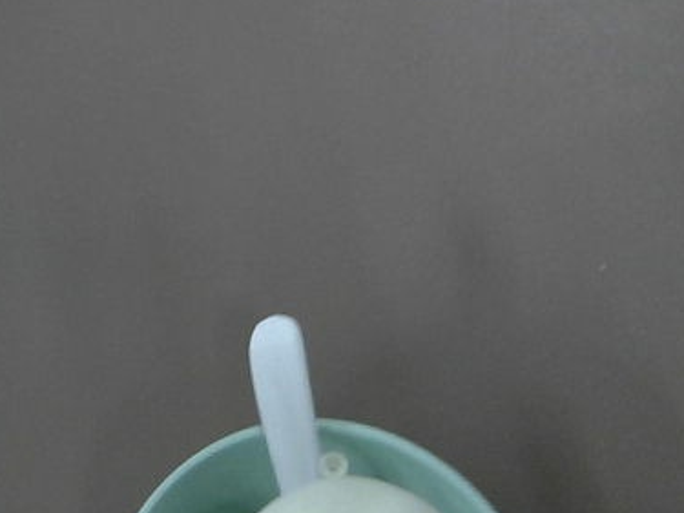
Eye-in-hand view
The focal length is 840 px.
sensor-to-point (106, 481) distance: 0.322 m.
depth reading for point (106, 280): 0.344 m.
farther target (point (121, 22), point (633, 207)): Point (121, 22).
